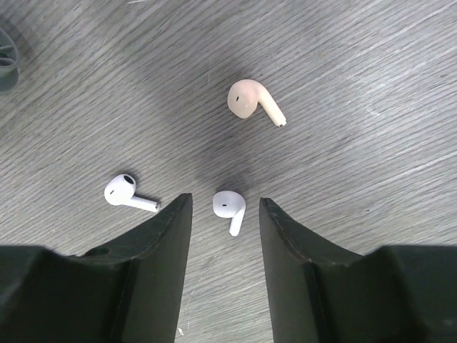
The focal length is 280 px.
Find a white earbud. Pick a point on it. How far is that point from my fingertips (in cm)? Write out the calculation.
Where the fingertips would meet: at (224, 204), depth ≈ 14.9 cm
White earbud: at (229, 204), depth ≈ 15.4 cm
Ahead = object depth − fingertip depth = 15.4 − 14.9 = 0.5 cm
Right of the fingertips ≈ 0.3 cm
Down from the fingertips ≈ 0.0 cm
Straight-line distance = √(ahead² + right² + down²) = √(0.5² + 0.3² + 0.0²) = 0.6 cm
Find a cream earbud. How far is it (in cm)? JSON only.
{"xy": [246, 93], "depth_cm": 12.5}
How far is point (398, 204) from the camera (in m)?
0.157
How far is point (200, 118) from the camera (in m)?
0.145
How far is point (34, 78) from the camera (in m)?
0.143
